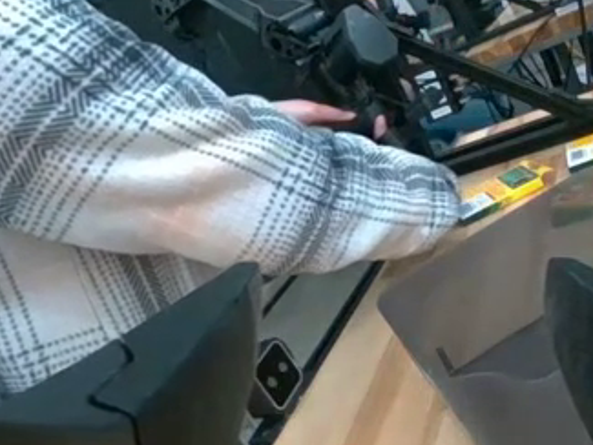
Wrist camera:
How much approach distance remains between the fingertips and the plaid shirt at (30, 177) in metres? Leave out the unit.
0.23
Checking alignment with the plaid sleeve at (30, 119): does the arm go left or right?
left
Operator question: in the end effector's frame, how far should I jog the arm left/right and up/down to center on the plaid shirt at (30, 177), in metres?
left 0.21, then down 0.06
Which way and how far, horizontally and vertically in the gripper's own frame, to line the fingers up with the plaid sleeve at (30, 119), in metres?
left 0.20, then down 0.02
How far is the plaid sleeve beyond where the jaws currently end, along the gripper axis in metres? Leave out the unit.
0.24
